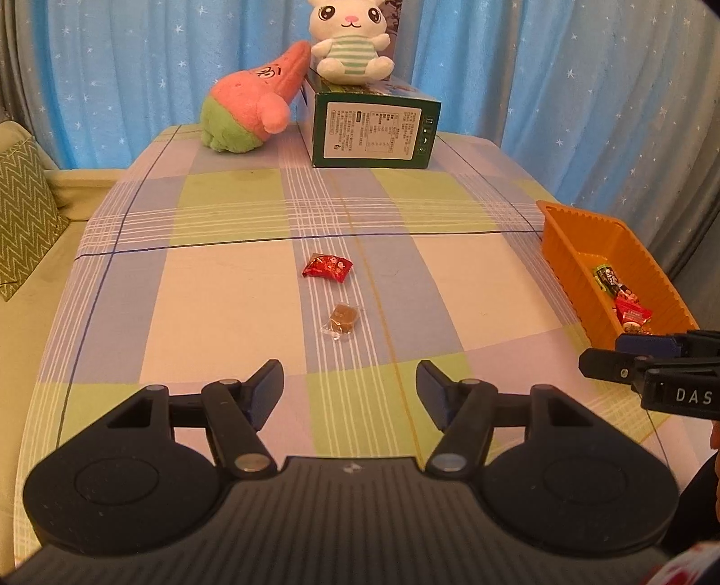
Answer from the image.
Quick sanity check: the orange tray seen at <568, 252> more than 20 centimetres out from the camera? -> yes
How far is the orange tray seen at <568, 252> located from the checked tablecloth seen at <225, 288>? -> 39.6 centimetres
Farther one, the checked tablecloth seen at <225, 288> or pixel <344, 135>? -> pixel <344, 135>
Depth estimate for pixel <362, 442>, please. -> 23.2 centimetres
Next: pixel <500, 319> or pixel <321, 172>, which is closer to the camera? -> pixel <500, 319>
